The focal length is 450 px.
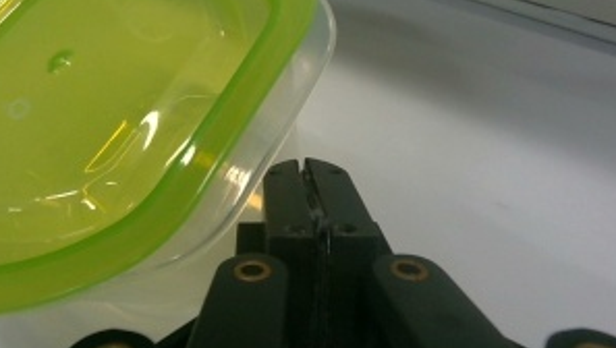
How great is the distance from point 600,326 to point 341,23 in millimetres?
120

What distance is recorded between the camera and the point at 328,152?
14.4cm

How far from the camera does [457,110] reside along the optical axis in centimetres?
14.5

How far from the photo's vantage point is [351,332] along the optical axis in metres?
0.078

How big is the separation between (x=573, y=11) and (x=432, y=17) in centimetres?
4.1

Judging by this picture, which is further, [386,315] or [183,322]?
[183,322]

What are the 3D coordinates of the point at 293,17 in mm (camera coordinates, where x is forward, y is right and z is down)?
(156, -5, -54)

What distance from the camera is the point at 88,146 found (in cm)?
15.4

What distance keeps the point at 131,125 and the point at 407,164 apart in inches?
3.75

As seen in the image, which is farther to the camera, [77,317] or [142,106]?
[142,106]

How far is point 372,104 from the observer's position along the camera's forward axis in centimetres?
15.0

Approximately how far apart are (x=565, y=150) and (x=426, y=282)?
3.49 inches

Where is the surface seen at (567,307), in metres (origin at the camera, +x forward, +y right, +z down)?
(0.117, 0.063, 0.033)

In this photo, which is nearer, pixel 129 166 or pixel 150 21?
pixel 129 166

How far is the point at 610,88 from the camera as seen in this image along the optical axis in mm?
142

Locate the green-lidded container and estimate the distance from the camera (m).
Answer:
[73,121], 0.159 m

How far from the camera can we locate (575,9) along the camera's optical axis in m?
0.144

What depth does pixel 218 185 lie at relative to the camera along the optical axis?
4.91 inches
